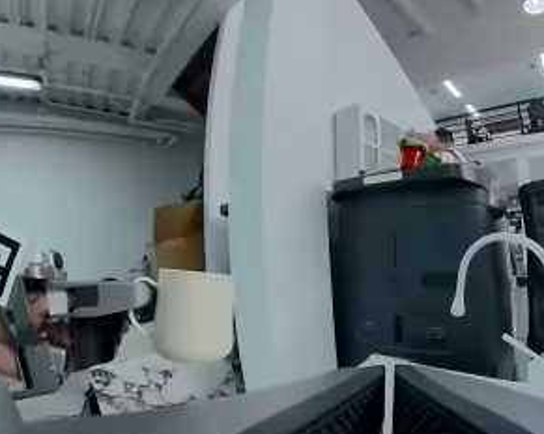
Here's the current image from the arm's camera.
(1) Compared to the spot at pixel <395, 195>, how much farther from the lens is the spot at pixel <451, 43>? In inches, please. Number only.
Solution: 145.5
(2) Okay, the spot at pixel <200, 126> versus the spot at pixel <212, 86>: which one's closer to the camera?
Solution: spot at pixel <212, 86>
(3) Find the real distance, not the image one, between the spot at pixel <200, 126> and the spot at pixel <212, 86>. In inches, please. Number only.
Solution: 86.4
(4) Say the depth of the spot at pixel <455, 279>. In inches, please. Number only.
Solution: 24.7
